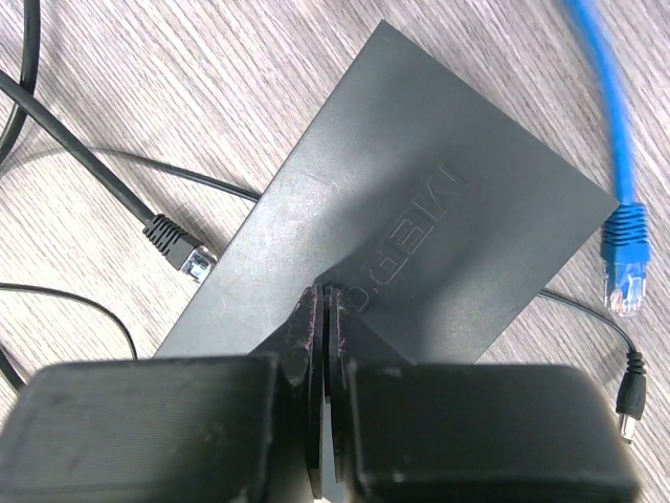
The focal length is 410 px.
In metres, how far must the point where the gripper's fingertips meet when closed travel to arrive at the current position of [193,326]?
0.053

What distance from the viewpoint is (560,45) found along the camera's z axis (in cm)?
15.1

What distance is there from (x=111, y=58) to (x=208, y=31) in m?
0.044

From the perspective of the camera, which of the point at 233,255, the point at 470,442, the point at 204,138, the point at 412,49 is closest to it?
the point at 470,442

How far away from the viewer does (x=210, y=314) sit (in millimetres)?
153

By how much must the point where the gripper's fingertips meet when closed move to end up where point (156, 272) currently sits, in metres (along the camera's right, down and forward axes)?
(-0.079, -0.008, 0.035)

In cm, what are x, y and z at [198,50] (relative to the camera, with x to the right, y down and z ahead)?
(-5.6, -8.1, 16.5)

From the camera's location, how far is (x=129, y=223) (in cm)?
18.2

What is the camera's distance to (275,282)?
14.8 centimetres

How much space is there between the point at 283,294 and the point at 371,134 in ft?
0.210

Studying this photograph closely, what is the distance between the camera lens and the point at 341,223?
0.139m

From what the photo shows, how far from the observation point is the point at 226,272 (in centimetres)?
14.9

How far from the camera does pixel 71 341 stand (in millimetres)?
196

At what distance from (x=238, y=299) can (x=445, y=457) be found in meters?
0.129

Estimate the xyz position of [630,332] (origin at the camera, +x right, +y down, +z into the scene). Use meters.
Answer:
(0.121, 0.034, 0.167)

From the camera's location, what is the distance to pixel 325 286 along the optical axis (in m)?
0.146

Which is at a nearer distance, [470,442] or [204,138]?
[470,442]

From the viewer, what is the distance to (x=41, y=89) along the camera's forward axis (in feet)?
0.573

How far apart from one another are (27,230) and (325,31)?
0.160 metres

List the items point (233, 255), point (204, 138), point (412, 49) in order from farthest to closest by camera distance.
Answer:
point (204, 138)
point (233, 255)
point (412, 49)

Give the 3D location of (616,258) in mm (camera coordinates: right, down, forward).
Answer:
(108, 3, 157)

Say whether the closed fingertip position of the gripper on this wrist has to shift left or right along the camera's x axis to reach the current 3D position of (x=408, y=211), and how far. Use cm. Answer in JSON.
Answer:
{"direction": "right", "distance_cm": 2.7}

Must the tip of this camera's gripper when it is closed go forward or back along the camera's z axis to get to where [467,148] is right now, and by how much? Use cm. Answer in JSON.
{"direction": "back", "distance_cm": 2.2}

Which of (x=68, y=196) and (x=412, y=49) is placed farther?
(x=68, y=196)

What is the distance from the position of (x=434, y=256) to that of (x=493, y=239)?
1.9cm

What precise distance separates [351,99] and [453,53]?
0.183ft
